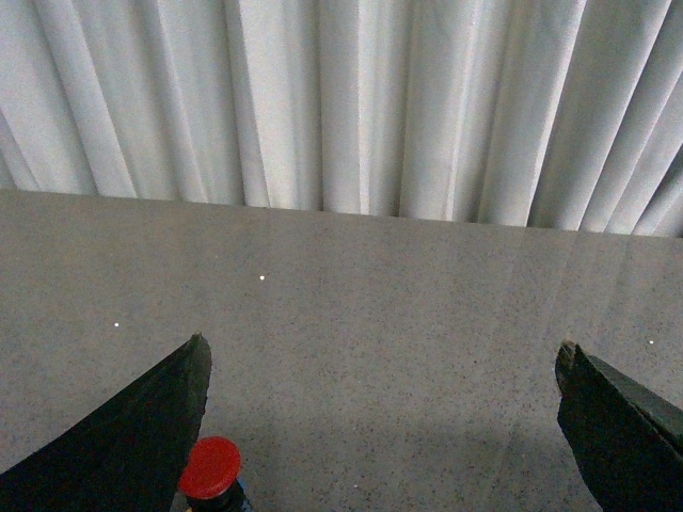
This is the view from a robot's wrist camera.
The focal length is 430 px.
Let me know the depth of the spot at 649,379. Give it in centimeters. 40.1
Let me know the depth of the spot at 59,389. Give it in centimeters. 37.9
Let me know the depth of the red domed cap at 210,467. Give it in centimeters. 23.1
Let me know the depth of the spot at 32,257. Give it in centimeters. 57.5
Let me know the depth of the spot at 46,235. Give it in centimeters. 63.4
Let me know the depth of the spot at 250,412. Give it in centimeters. 36.0
